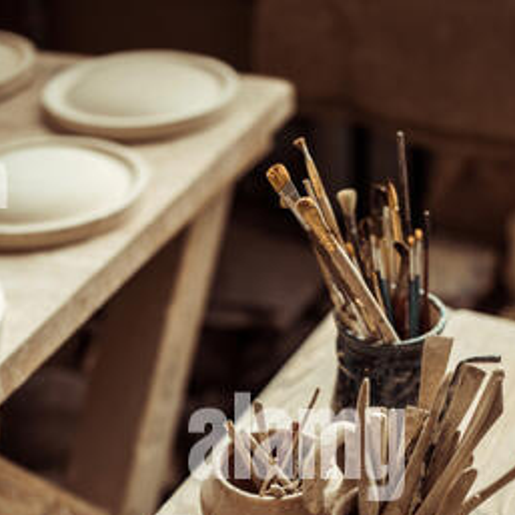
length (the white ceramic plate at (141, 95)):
23 centimetres
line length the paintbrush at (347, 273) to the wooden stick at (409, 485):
19 centimetres
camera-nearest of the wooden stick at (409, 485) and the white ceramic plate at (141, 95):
the wooden stick
